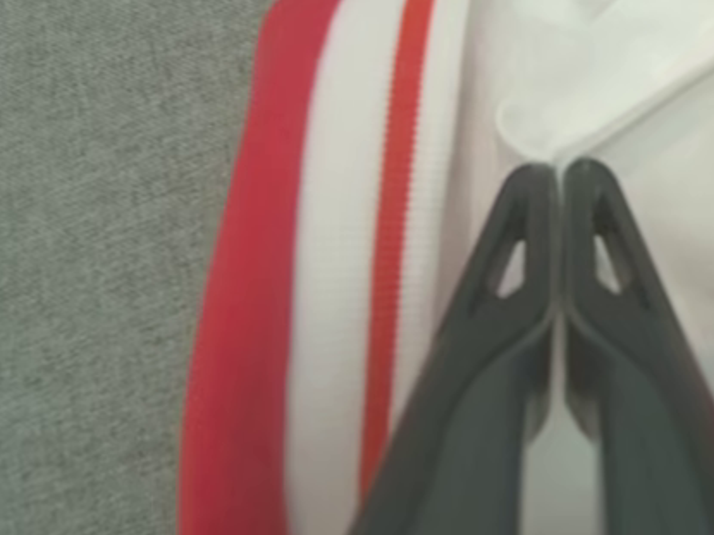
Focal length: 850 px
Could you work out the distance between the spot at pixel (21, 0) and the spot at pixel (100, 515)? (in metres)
Around 0.108 m, point to point.
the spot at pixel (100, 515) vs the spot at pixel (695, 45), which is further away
The spot at pixel (100, 515) lies farther out.
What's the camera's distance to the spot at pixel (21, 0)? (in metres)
The spot at pixel (21, 0) sits about 0.191 m away.
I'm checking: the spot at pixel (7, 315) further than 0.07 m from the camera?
Yes
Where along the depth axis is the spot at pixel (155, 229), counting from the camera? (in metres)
Somewhere near 0.167 m.
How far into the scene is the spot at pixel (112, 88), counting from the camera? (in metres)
It's roughly 0.176 m from the lens.
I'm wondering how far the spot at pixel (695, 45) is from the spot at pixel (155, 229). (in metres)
Somewhere around 0.107 m.
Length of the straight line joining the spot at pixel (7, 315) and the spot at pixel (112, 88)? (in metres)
About 0.047 m apart.
